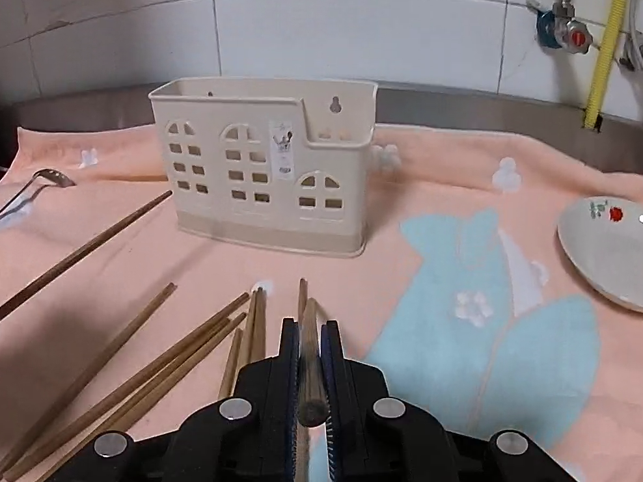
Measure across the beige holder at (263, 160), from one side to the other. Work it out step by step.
Actual span ≈ 15.2 cm
Edges: (255, 244), (263, 79)
Span in the image = sqrt((263 - 255)^2 + (244 - 79)^2) = 165 px
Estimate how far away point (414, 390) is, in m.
0.240
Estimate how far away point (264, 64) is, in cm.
44.1
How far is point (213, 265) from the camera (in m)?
0.353
